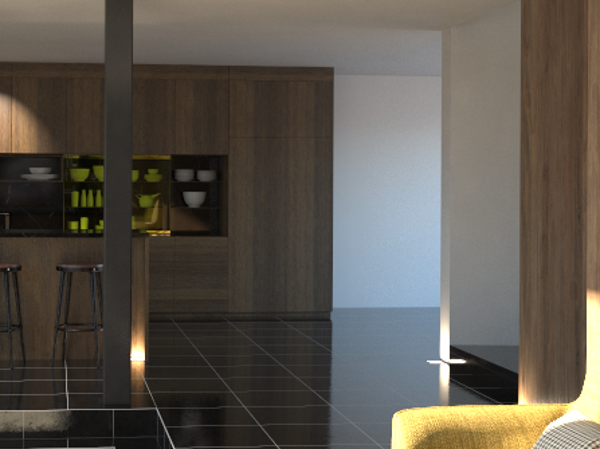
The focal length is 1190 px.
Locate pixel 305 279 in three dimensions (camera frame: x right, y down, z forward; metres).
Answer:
(0.05, 0.59, 12.89)

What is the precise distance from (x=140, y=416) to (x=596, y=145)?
383 centimetres

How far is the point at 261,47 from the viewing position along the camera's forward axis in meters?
11.0

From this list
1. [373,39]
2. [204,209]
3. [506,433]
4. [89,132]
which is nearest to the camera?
[506,433]

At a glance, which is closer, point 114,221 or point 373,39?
point 114,221

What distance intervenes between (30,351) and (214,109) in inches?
160

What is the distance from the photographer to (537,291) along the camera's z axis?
7449 millimetres

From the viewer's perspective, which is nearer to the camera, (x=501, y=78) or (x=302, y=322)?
(x=501, y=78)

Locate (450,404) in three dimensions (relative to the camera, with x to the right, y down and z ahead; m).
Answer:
(0.97, 1.17, 7.96)

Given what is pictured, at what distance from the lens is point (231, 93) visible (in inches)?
498

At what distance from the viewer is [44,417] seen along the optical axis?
24.4 feet

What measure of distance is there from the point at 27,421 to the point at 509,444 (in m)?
4.10

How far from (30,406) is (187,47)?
446 cm

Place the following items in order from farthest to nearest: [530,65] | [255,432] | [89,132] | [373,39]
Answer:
[89,132] > [373,39] > [530,65] > [255,432]

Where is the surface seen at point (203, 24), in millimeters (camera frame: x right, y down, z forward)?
(-764, -1583, 9344)

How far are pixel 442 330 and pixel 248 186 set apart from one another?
11.7 feet

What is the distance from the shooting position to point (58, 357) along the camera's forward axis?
9.55 meters

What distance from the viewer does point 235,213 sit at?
501 inches

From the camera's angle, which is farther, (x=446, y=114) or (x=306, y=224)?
(x=306, y=224)

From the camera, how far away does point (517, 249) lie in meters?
9.71

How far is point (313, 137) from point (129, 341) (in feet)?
18.4

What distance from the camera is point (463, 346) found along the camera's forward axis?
31.6 feet

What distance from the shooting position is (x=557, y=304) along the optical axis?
23.5 ft
